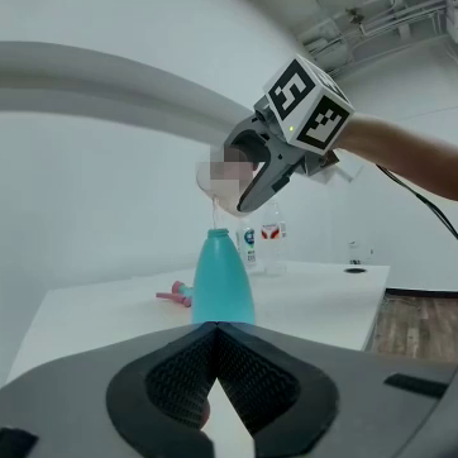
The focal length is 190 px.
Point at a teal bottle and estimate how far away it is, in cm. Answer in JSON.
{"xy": [223, 296], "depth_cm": 20.9}
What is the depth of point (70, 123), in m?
0.51
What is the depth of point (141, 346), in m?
0.08
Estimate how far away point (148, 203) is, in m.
0.68
